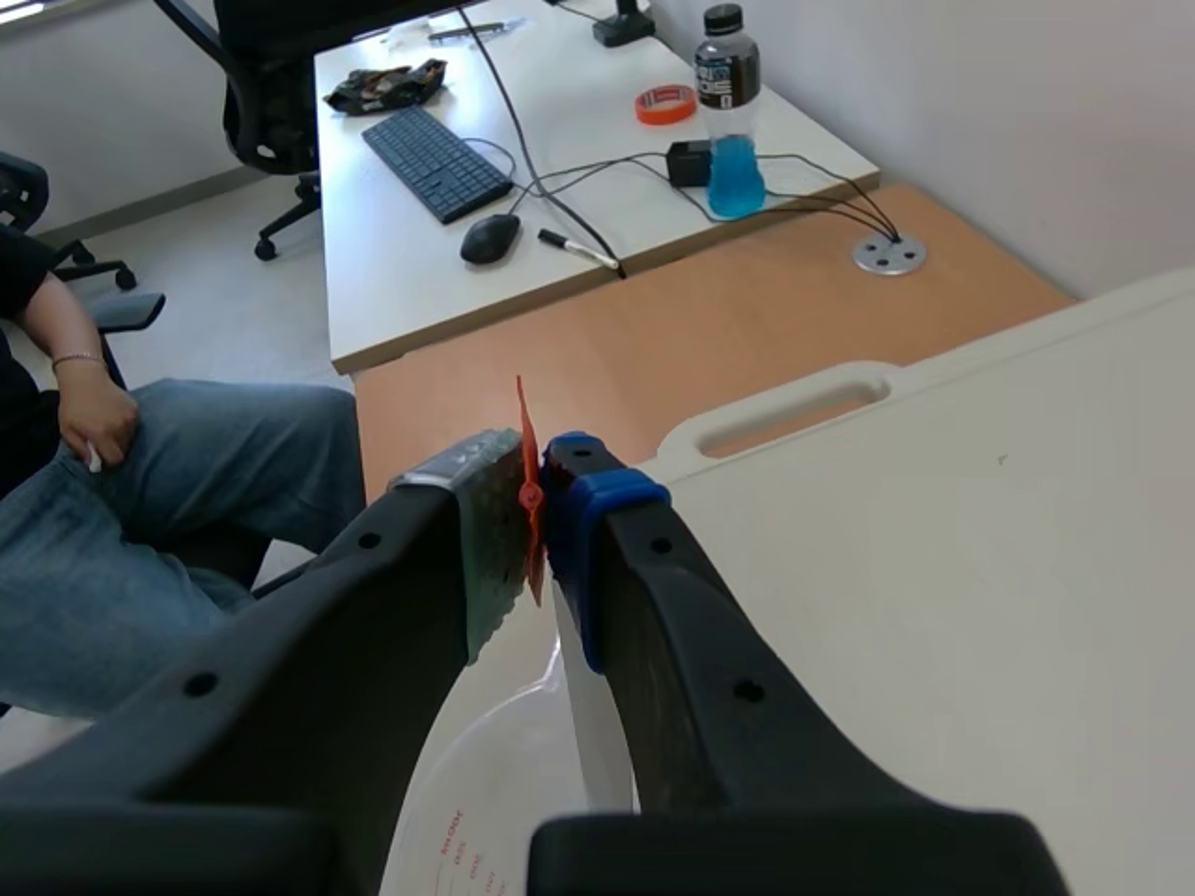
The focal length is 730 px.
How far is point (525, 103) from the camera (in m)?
1.208
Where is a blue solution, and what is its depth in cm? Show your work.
Location: (736, 182)
Endpoints: (736, 135), (736, 217)
Apparent span = 217 - 135 = 82 px
Real span ~ 9.1 cm
Distance = focal length * real span / apparent span = 730 * 9.1 / 82 = 81.0 cm
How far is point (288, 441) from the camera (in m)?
1.032
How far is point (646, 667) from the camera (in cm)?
8.0
